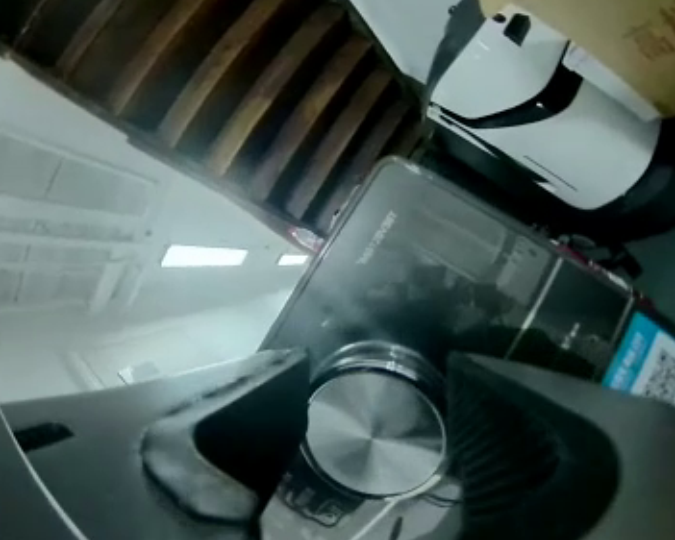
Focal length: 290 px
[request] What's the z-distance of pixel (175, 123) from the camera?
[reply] About 1.16 metres
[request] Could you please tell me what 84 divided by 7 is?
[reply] 84 divided by 7 is 12.
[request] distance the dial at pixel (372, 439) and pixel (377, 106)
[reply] About 2.04 metres
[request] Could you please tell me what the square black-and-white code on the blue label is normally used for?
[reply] It is normally scanned with a phone or other reader to open a link or retrieve information.
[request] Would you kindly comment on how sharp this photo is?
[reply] The photo is rather soft and slightly blurry, so fine details and small lettering are hard to make out.
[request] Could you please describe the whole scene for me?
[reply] Two dark gripper fingers reach in from the bottom of the view, on either side of a round, brushed-metal knob-like object. Behind it is a dark, glossy panel with reflections, with a blue label at the right and a white, curved object with black parts at the upper right. Dark brown slats or steps run across the upper left, above a pale area with bright lights.
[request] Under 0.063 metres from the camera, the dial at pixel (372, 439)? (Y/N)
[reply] N
